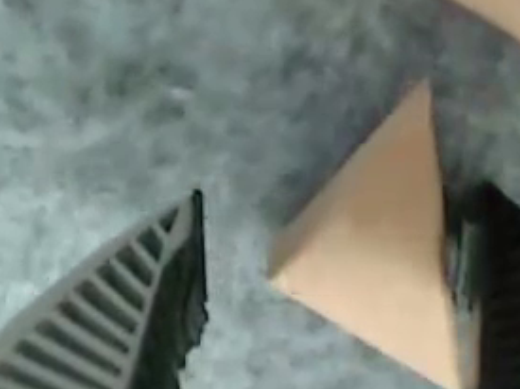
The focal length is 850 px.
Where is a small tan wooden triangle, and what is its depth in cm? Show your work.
Location: (360, 255)
Edges: (274, 255), (443, 239)
Size in pixels = sqrt((443 - 274)^2 + (255 - 239)^2) = 170 px
Actual size ≈ 2.5 cm
Distance from the camera = focal length * actual size / size in pixels = 850 * 2.5 / 170 = 12.5 cm
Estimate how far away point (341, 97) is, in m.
0.125
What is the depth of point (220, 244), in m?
0.133
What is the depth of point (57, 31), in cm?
12.1
